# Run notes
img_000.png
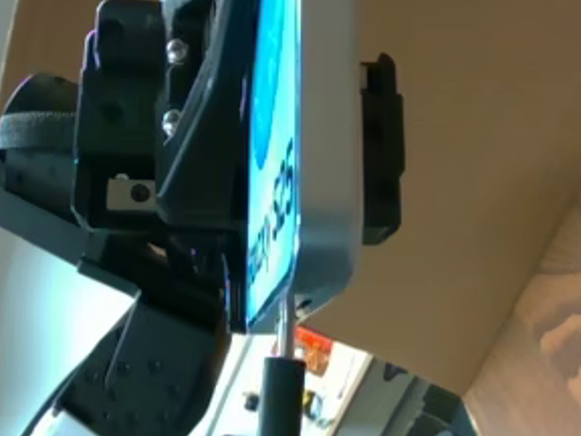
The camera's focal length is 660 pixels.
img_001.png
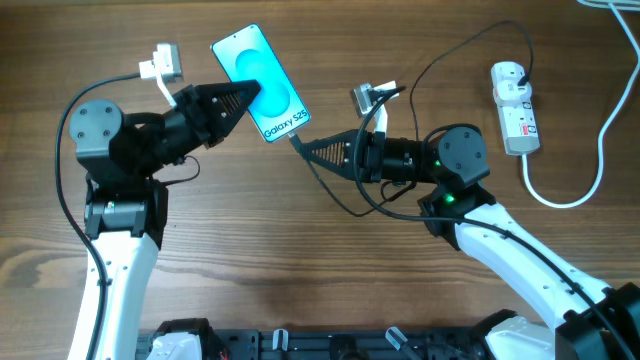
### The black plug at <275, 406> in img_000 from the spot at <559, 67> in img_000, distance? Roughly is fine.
29 inches

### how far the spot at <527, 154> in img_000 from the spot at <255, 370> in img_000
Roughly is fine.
70 inches

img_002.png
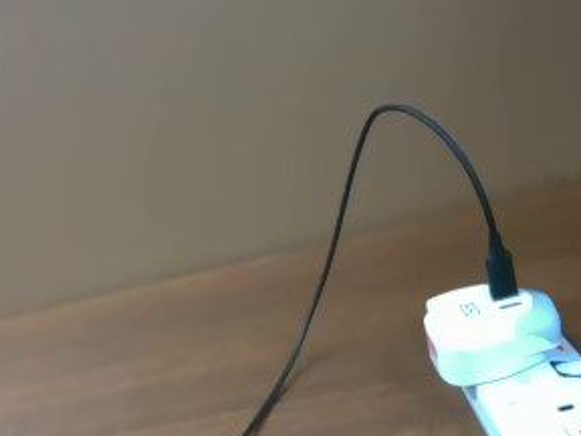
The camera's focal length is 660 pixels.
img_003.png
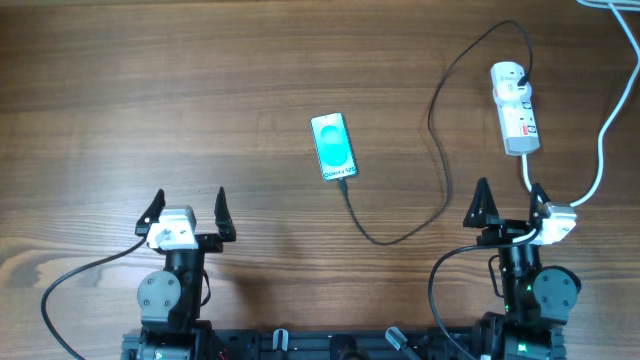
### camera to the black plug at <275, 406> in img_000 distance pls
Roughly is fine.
4 inches

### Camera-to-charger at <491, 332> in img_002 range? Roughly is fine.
13 inches

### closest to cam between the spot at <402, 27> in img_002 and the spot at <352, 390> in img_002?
the spot at <352, 390> in img_002

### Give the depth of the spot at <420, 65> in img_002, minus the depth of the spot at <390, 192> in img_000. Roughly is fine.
15 inches

